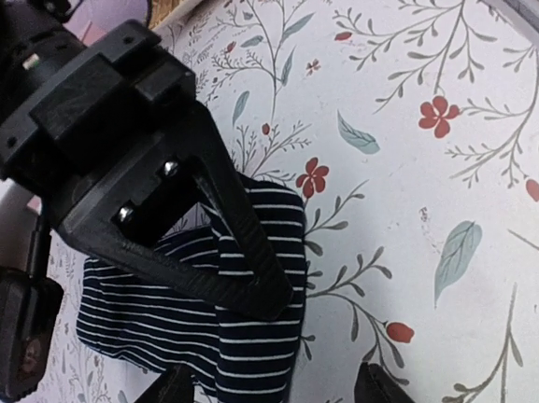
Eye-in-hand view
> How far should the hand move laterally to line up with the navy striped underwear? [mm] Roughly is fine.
92 millimeters left
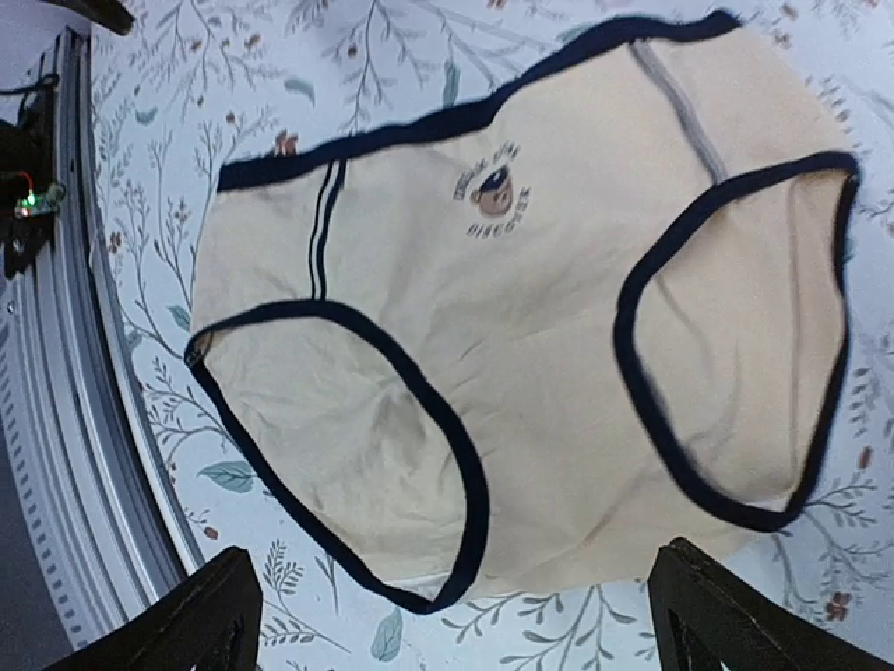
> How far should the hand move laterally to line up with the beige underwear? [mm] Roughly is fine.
25 millimeters right
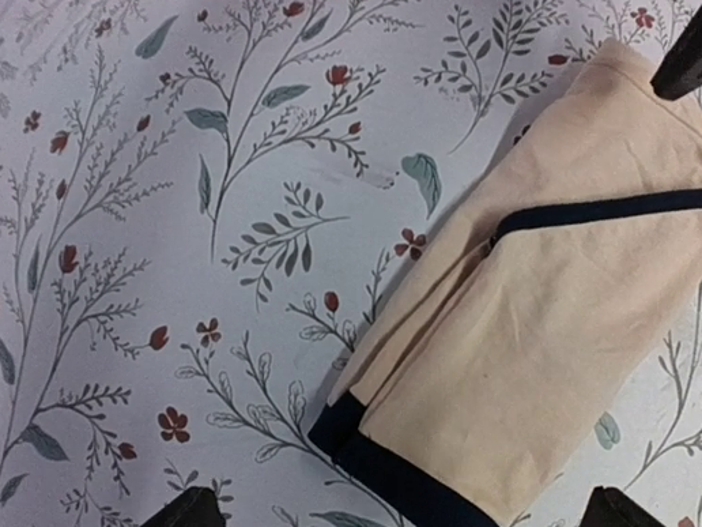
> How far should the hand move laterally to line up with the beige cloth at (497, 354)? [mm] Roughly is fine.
33 millimeters right
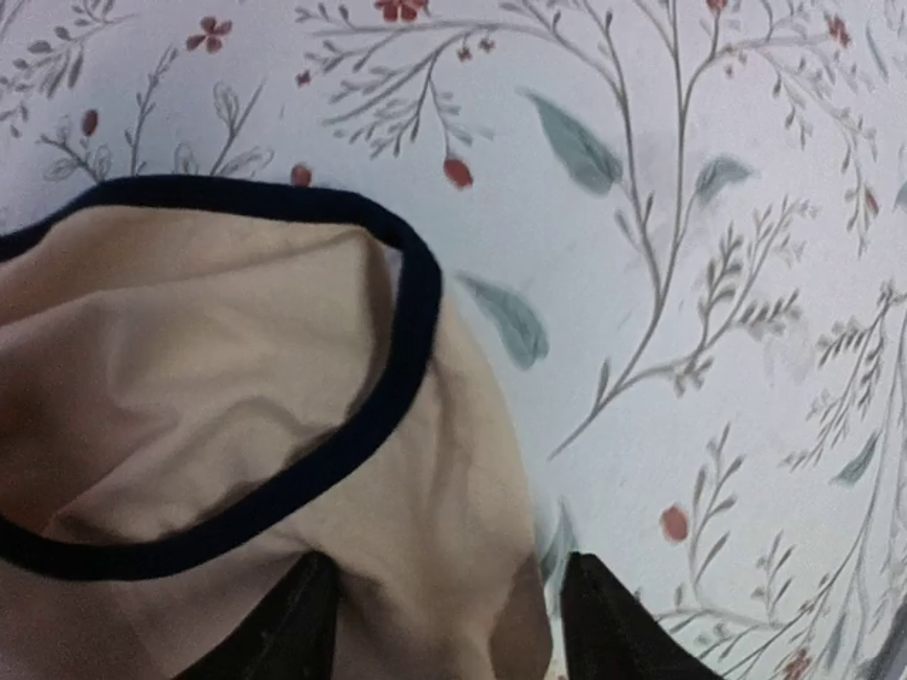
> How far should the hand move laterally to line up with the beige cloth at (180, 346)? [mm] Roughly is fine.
56 millimeters left
